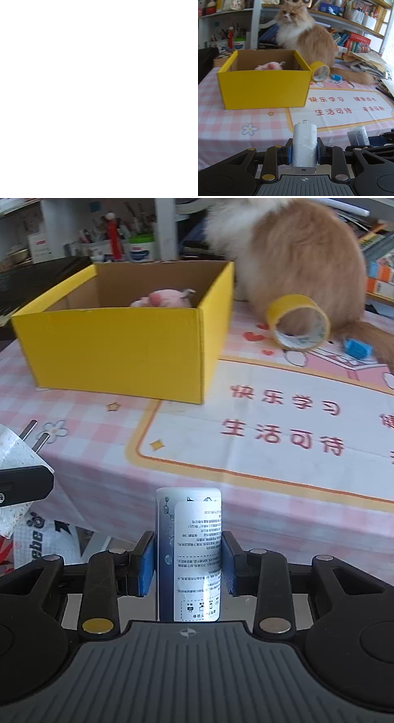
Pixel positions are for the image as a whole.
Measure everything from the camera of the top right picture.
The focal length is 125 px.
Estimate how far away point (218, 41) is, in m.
0.611
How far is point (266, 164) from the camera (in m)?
0.071
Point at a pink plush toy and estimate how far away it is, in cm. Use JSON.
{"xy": [270, 66], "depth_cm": 38.8}
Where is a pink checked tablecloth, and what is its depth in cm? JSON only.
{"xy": [221, 120], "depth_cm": 27.1}
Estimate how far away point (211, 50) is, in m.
0.526
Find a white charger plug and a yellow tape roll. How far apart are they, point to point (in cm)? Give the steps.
White charger plug: pixel (304, 145), depth ≈ 11.6 cm
Yellow tape roll: pixel (321, 71), depth ≈ 54.5 cm
Offset in the image plane ≈ 22.2 cm
Depth offset = 54.5 - 11.6 = 42.9 cm
Total distance = √(offset in the image plane² + depth offset²) = √(22.2² + 42.9²) = 48.3 cm
